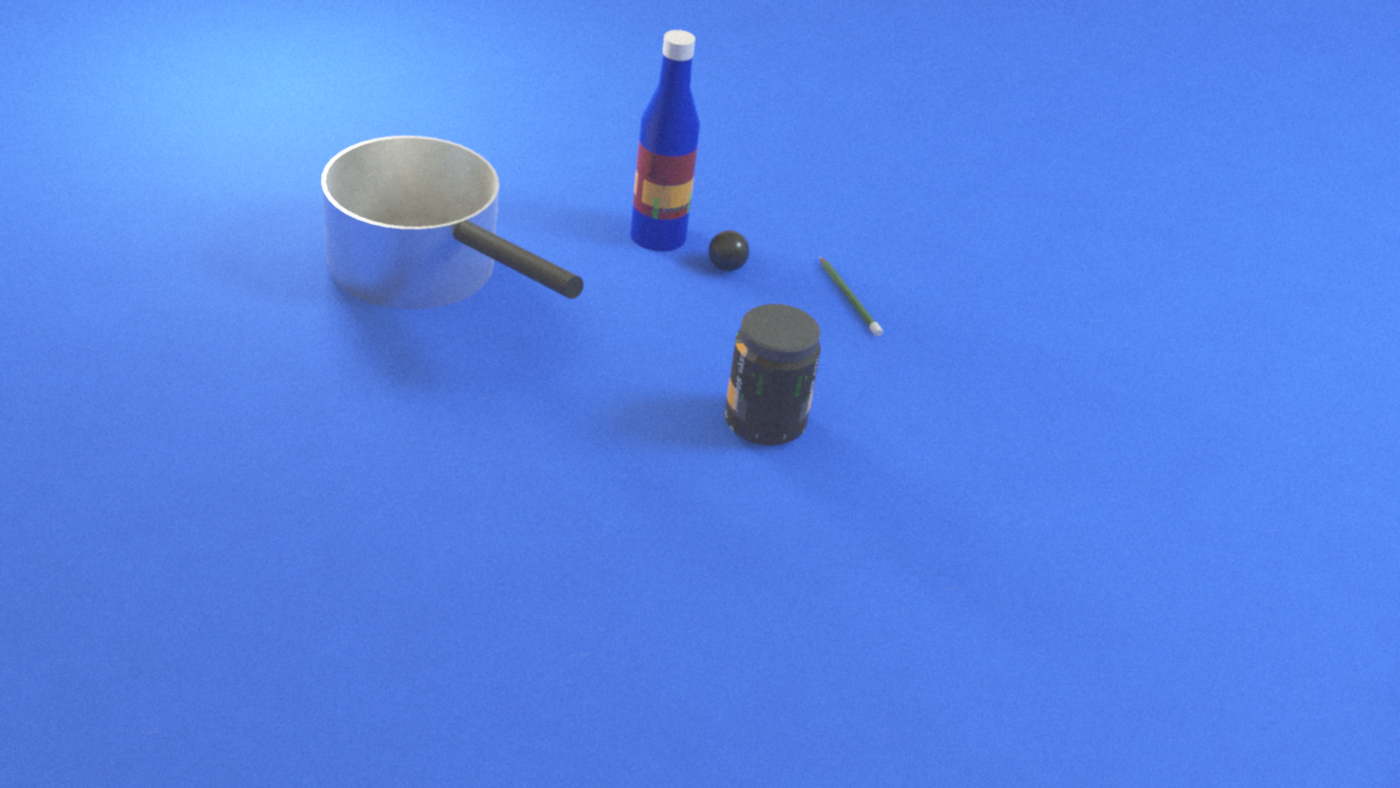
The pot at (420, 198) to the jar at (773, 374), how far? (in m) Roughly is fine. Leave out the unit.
0.5
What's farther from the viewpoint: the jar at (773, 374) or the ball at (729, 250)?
ball
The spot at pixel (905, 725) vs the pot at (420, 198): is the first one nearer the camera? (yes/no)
yes
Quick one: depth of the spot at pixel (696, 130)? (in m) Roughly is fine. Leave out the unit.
1.7
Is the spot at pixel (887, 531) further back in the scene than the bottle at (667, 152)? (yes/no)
no
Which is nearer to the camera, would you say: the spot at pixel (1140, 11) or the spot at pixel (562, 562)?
spot at pixel (562, 562)
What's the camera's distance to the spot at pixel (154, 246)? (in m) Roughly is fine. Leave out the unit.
1.7
